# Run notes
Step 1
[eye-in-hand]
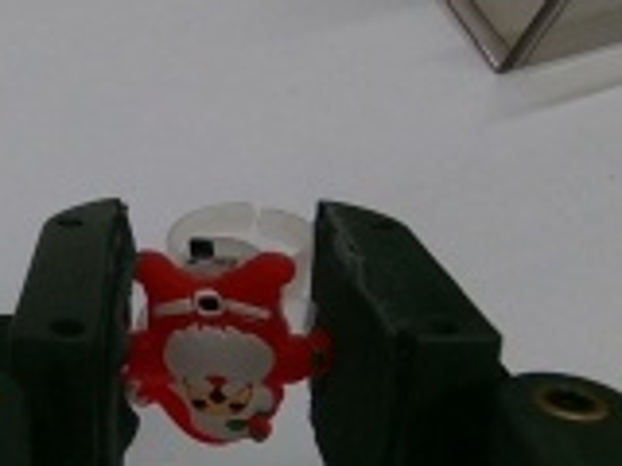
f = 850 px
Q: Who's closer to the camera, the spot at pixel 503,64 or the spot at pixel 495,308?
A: spot at pixel 495,308
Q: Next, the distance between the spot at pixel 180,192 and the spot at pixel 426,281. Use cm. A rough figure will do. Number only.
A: 11
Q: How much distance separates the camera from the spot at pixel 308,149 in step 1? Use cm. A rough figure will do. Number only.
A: 21
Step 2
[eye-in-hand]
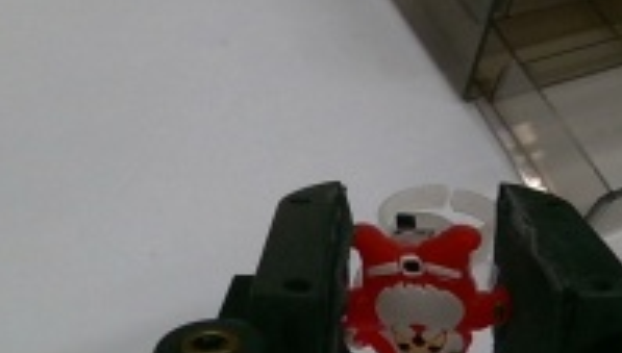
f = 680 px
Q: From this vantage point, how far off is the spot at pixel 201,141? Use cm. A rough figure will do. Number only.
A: 25
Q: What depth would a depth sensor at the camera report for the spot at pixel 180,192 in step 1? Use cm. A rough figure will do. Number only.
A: 19
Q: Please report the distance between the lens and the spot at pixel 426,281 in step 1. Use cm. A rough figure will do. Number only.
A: 9
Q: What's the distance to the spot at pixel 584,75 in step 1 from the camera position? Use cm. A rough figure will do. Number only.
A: 24
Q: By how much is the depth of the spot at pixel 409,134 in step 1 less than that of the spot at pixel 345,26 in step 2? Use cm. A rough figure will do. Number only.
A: 7
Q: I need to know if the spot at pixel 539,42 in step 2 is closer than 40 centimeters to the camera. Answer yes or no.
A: Yes
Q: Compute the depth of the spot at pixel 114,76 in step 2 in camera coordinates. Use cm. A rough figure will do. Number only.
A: 27
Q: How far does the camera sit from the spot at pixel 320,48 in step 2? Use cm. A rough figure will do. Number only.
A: 28
